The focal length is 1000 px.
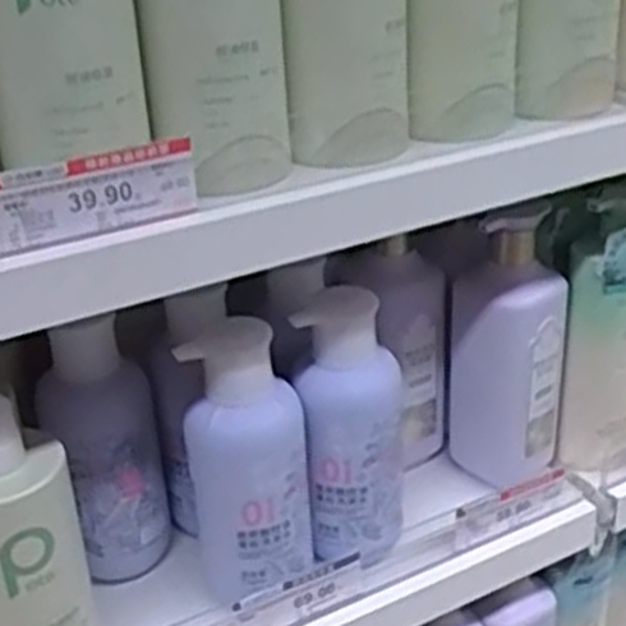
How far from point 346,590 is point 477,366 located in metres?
0.206

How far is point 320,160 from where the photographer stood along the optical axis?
1.890 feet

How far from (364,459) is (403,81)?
0.260 metres

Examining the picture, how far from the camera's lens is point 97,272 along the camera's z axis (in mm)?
489

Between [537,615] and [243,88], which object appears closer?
[243,88]

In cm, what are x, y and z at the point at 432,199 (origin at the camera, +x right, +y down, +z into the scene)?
(7.0, -6.6, 58.5)

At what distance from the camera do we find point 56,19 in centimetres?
47.0

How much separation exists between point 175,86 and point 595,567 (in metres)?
0.593

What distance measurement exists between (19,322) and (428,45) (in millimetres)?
287

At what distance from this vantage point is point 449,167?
59.0cm

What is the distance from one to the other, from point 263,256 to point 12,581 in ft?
0.787

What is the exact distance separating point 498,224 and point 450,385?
0.505 feet

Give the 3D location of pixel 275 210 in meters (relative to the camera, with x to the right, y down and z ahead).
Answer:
(-0.020, -0.054, 0.532)

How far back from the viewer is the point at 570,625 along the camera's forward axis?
0.909 metres

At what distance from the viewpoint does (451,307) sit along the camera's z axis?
78.7 centimetres

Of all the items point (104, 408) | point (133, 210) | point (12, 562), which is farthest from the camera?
point (104, 408)

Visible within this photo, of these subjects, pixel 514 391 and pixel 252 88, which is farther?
pixel 514 391

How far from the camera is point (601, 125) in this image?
63.4 cm

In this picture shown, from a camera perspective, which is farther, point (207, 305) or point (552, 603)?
point (552, 603)

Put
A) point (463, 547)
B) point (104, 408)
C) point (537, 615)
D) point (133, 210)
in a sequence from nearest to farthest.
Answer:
point (133, 210)
point (104, 408)
point (463, 547)
point (537, 615)

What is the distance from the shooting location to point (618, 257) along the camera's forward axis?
0.748 meters

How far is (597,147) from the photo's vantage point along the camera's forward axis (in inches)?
25.16

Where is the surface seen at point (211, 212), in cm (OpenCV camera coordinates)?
(-5.3, -5.2, 52.8)
